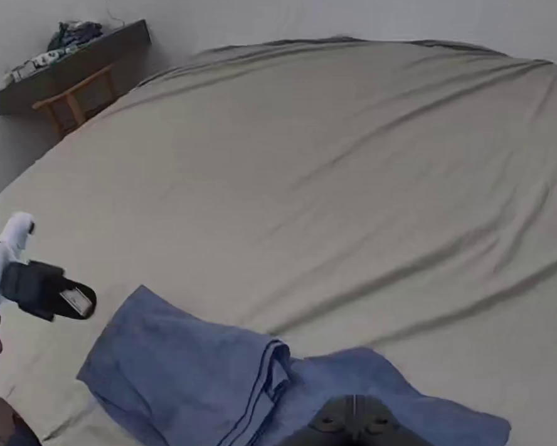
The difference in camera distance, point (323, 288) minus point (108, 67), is -111.3 cm.
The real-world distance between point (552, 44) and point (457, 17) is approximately 36.0 cm.
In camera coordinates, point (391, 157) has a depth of 59.5 cm.
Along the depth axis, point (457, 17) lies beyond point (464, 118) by 36.7 cm.
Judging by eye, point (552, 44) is 89.9 cm from the camera.
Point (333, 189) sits 55.8 cm from the camera.
